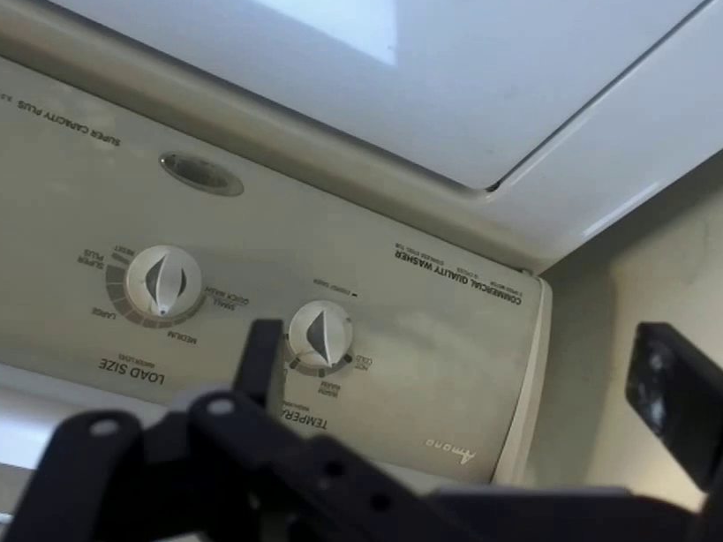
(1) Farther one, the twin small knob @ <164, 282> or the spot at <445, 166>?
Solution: spot at <445, 166>
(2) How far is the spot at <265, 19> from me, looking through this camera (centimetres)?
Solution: 33.5
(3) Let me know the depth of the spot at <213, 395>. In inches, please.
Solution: 4.5
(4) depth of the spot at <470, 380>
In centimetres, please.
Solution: 43.0
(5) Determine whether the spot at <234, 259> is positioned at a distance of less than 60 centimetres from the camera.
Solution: yes
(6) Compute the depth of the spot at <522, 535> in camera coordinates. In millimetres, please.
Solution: 88
